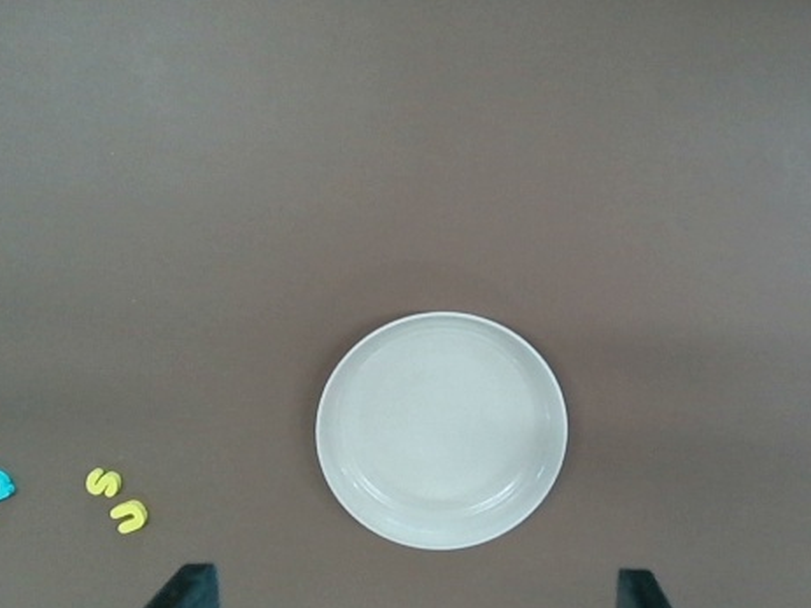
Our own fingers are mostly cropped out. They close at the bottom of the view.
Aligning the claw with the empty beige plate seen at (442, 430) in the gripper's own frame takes 7 millimetres to the left and 61 millimetres down.
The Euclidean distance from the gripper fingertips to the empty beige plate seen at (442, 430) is 393 millimetres.
